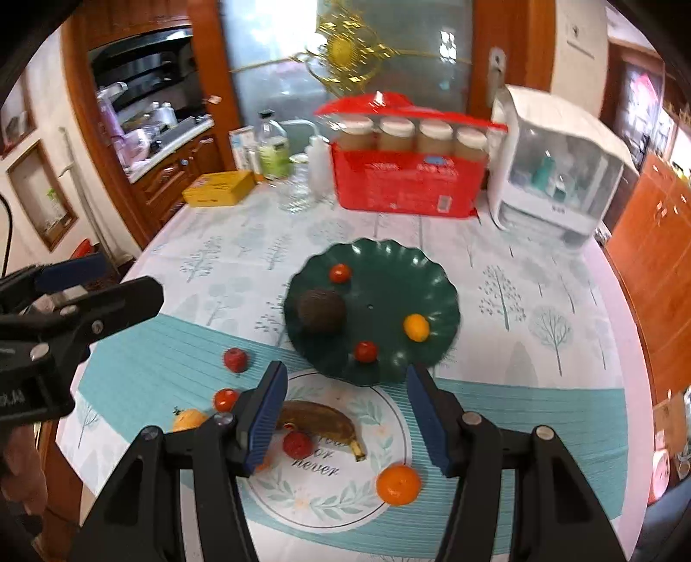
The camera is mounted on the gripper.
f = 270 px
the dark green scalloped plate seen at x=388, y=259 depth (from camera): 0.418 m
the white plate seen at x=345, y=496 camera range: 0.230 m
the brown banana seen at x=320, y=421 z distance from camera: 0.259 m
distance from camera to the dark avocado seen at x=321, y=311: 0.313 m
point x=366, y=173 to point x=378, y=368 depth separation: 0.126 m
the small yellow fruit seen at x=416, y=327 or point x=329, y=246 farther away: point x=329, y=246
dist the small yellow fruit seen at x=416, y=327 to the dark green scalloped plate seen at x=388, y=259: 0.139 m
distance from camera to point x=347, y=189: 0.484 m
